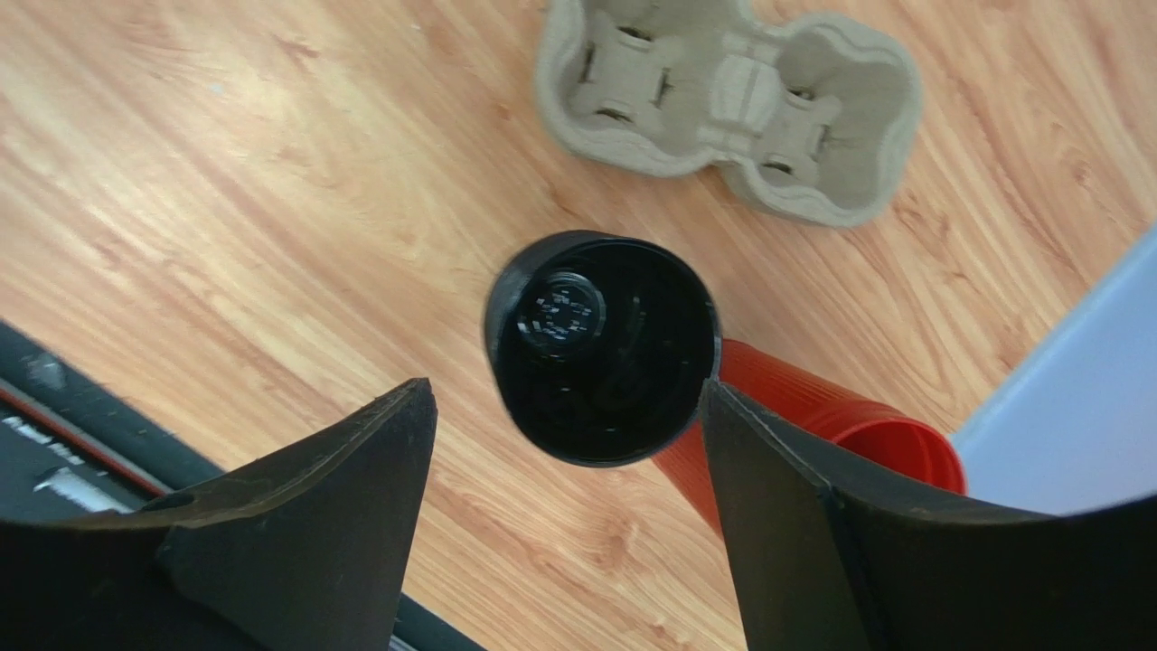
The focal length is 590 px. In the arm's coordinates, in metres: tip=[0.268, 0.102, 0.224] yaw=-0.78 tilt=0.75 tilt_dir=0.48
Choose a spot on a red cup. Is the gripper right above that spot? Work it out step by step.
Red cup: pixel (853, 421)
Where the gripper would land: (478, 292)
Error right in the image ~ 0.143 m
Error up in the image ~ -0.045 m
Image right, in the arm's axes = (cos(yaw), sin(yaw)) = (cos(-0.78), sin(-0.78)) = (0.711, -0.703)
Image up, in the arm's axes = (-sin(yaw), cos(yaw)) = (0.703, 0.711)
Move = error right * image right + error up * image up = 0.143 * (0.711, -0.703) + (-0.045) * (0.703, 0.711) = (0.070, -0.133) m
New position = tip + move = (0.268, 0.102) + (0.070, -0.133) = (0.338, -0.031) m
Length of the move = sqrt(0.070**2 + (-0.133)**2) = 0.150 m
Lined up (within 0.02 m)? 0.150 >= 0.02, so no
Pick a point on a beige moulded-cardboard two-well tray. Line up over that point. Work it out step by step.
Beige moulded-cardboard two-well tray: pixel (681, 87)
Where the gripper would land: (478, 292)
Error right in the image ~ 0.109 m
Error up in the image ~ 0.113 m
Image right, in the arm's axes = (cos(yaw), sin(yaw)) = (cos(-0.78), sin(-0.78)) = (0.711, -0.703)
Image up, in the arm's axes = (-sin(yaw), cos(yaw)) = (0.703, 0.711)
Move = error right * image right + error up * image up = 0.109 * (0.711, -0.703) + 0.113 * (0.703, 0.711) = (0.157, 0.004) m
New position = tip + move = (0.268, 0.102) + (0.157, 0.004) = (0.425, 0.106) m
Length of the move = sqrt(0.157**2 + 0.004**2) = 0.157 m
Lined up to begin with (within 0.02 m)? 0.157 >= 0.02, so no
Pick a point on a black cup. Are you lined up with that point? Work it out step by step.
Black cup: pixel (600, 328)
Where the gripper would land: (478, 292)
Error right in the image ~ 0.050 m
Error up in the image ~ -0.009 m
Image right, in the arm's axes = (cos(yaw), sin(yaw)) = (cos(-0.78), sin(-0.78)) = (0.711, -0.703)
Image up, in the arm's axes = (-sin(yaw), cos(yaw)) = (0.703, 0.711)
Move = error right * image right + error up * image up = 0.050 * (0.711, -0.703) + (-0.009) * (0.703, 0.711) = (0.029, -0.042) m
New position = tip + move = (0.268, 0.102) + (0.029, -0.042) = (0.297, 0.060) m
Length of the move = sqrt(0.029**2 + (-0.042)**2) = 0.051 m
Lined up (within 0.02 m)? 0.051 >= 0.02, so no
